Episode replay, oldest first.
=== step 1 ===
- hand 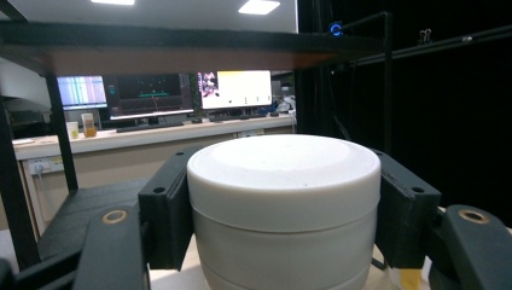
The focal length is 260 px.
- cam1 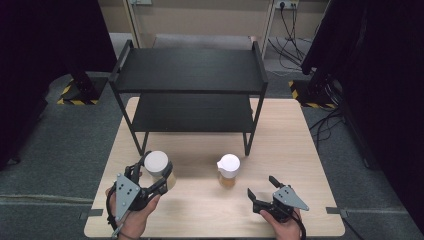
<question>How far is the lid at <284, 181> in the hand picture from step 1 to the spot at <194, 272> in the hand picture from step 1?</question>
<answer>Roughly 33.1 cm.</answer>
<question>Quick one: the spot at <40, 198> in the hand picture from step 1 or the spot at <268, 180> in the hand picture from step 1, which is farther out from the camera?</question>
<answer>The spot at <40, 198> in the hand picture from step 1.</answer>
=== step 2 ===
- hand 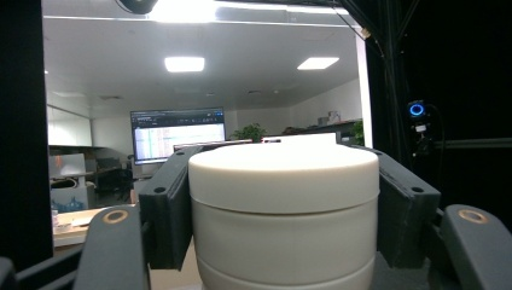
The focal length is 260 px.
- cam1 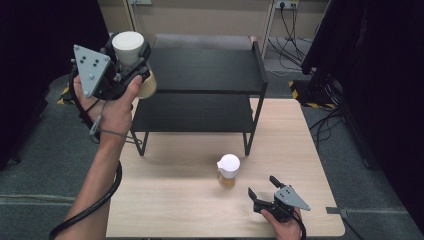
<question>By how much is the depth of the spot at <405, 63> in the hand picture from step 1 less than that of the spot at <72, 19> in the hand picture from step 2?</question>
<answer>136.1 cm.</answer>
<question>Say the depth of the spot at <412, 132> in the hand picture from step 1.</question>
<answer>Roughly 114.1 cm.</answer>
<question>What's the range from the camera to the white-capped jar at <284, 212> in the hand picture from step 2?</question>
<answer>Roughly 6.2 cm.</answer>
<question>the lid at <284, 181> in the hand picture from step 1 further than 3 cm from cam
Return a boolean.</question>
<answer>True</answer>
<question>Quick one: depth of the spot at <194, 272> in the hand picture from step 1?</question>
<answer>Roughly 34.3 cm.</answer>
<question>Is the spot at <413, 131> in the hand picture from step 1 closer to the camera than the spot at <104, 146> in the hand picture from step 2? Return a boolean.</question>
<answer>True</answer>
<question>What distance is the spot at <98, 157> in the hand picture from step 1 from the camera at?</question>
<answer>Roughly 124.4 cm.</answer>
